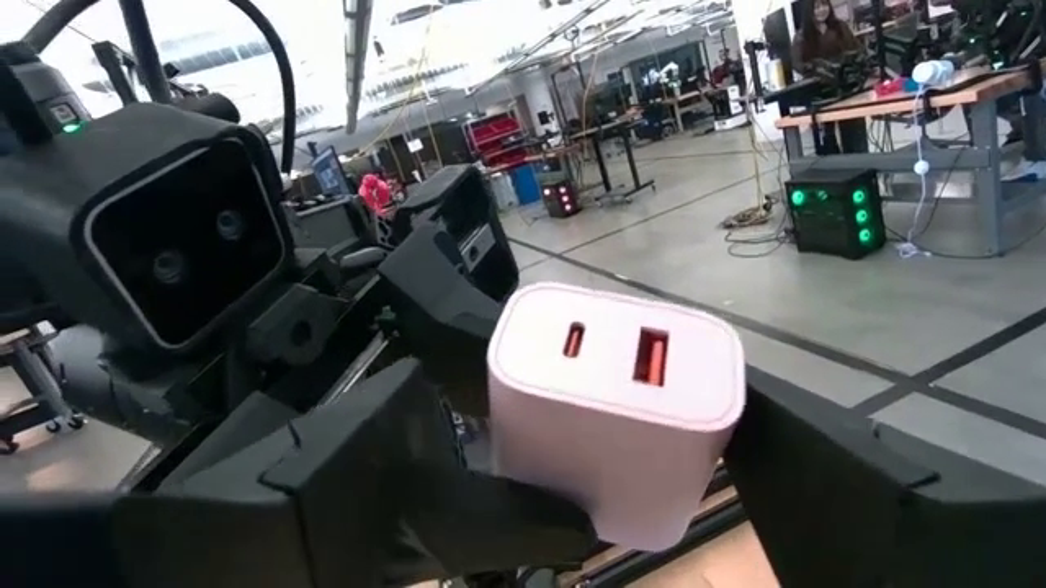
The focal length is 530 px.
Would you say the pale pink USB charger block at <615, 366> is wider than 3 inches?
no

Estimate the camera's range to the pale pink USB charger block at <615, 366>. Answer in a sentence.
The range from the camera to the pale pink USB charger block at <615, 366> is 8.7 centimetres.

